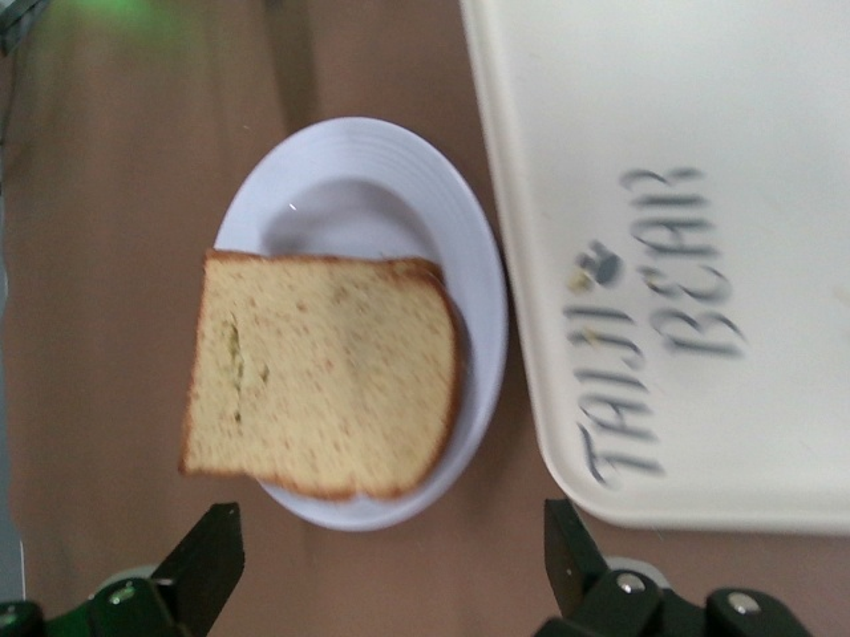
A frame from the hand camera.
[INFO] tool tip to the plate at (352, 186) along axis: 13.8 cm
[INFO] tool tip to the slice along axis: 8.0 cm
[INFO] lateral and vertical end effector move to the plate at (352, 186): left 3.0 cm and up 12.0 cm
[INFO] the slice horizontal side vs hand: left
